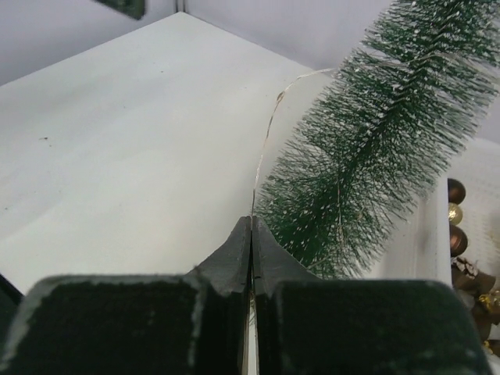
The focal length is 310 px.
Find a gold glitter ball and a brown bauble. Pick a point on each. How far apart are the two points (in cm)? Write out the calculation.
Gold glitter ball: at (455, 215), depth ≈ 45.3 cm
Brown bauble: at (455, 187), depth ≈ 47.5 cm
Difference in the image plane ≈ 4.5 cm
Depth difference = 47.5 - 45.3 = 2.2 cm
Distance = sqrt(difference in the image plane^2 + depth difference^2) = sqrt(4.5^2 + 2.2^2) = 5.0 cm
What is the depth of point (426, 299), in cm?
3.2
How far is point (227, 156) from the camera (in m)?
0.52
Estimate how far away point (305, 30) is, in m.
0.71
